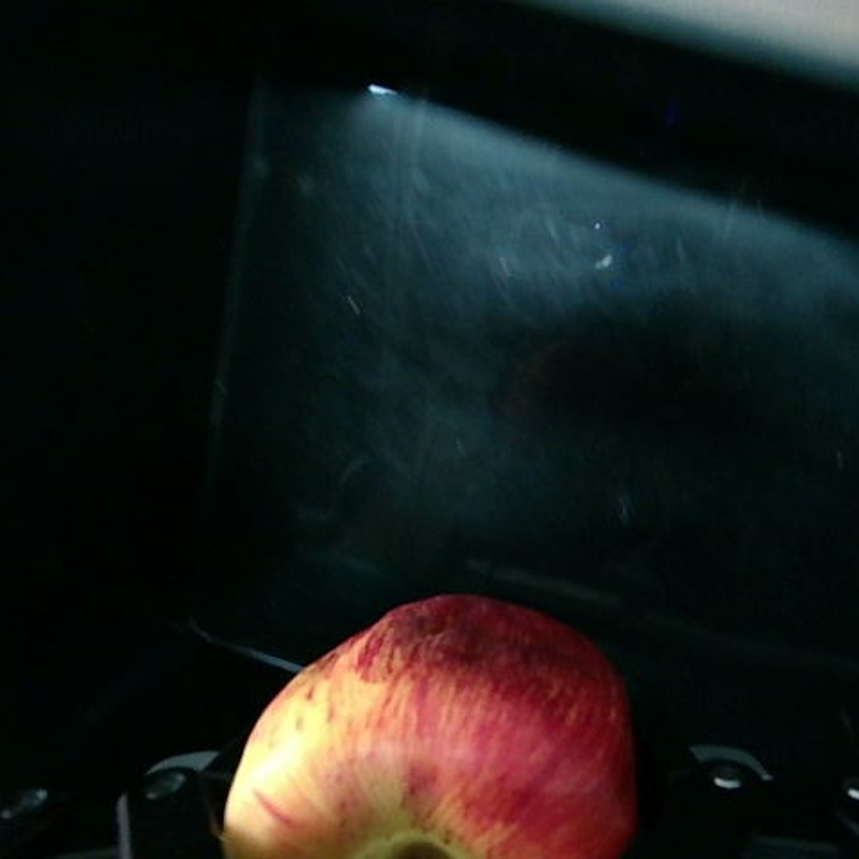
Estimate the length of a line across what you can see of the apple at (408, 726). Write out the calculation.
Real size ~ 5.8 cm
Edge pixels: (256, 726), (630, 726)
Apparent size = 630 - 256 = 374 px
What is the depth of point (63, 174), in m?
0.160
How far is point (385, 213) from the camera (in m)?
0.217
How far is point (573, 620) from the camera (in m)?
0.250
